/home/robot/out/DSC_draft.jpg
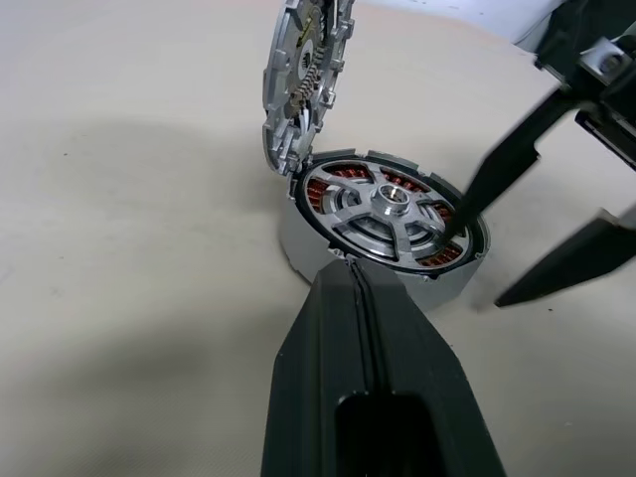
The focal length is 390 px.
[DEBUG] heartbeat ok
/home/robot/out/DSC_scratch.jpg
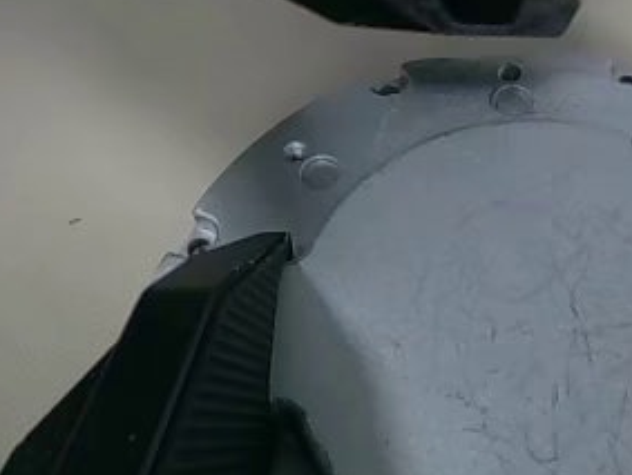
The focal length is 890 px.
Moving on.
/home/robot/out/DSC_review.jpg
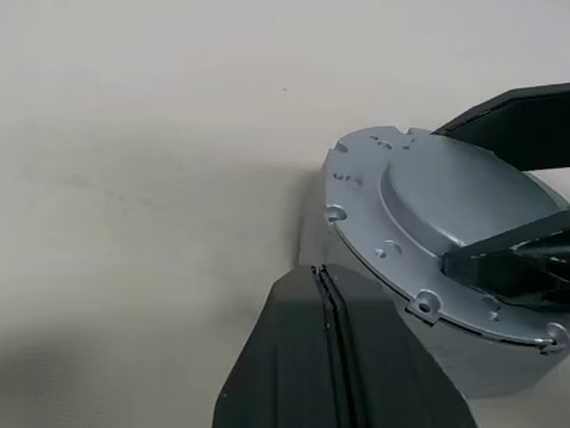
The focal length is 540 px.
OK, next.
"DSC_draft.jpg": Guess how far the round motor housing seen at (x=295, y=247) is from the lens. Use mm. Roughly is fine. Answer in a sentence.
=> Seen from the camera, the round motor housing seen at (x=295, y=247) lies at a depth of 164 millimeters.
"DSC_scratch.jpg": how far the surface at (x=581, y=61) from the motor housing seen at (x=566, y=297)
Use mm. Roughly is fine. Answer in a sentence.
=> The segment joining the surface at (x=581, y=61) and the motor housing seen at (x=566, y=297) has a length of 38 millimeters.
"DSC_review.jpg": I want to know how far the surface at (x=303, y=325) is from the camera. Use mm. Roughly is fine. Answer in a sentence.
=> The camera is separated from the surface at (x=303, y=325) by 71 millimeters.
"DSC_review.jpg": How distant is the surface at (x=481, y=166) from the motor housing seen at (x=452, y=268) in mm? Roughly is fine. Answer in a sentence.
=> The motor housing seen at (x=452, y=268) and the surface at (x=481, y=166) are 53 millimeters apart.
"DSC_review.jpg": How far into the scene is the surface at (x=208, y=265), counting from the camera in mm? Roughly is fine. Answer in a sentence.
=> The surface at (x=208, y=265) appears at a camera distance of 162 millimeters.
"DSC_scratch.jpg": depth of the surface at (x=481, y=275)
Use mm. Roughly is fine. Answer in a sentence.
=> From where the picture was taken, the surface at (x=481, y=275) is about 95 millimeters away.
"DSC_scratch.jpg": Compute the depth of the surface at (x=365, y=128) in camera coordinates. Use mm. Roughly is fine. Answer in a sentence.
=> The surface at (x=365, y=128) has a depth from the camera of 110 millimeters.
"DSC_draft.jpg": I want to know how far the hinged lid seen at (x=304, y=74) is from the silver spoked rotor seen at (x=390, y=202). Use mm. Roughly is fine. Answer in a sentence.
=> The estimated distance from the silver spoked rotor seen at (x=390, y=202) to the hinged lid seen at (x=304, y=74) is 65 millimeters.
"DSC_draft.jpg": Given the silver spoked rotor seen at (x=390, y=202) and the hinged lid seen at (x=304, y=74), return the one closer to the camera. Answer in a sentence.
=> Of the silver spoked rotor seen at (x=390, y=202) and the hinged lid seen at (x=304, y=74), the shallower in depth is the hinged lid.
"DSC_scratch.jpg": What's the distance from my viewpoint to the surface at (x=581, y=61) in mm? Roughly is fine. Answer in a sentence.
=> Looking through the camera, the surface at (x=581, y=61) is about 113 millimeters away.
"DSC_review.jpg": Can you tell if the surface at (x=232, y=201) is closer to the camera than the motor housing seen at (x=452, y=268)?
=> No.
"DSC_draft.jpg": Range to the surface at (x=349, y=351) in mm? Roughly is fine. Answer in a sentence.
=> The surface at (x=349, y=351) sits 63 millimeters from the camera.
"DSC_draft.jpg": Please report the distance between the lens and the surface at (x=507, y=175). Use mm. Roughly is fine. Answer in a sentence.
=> Seen from the camera, the surface at (x=507, y=175) lies at a depth of 171 millimeters.
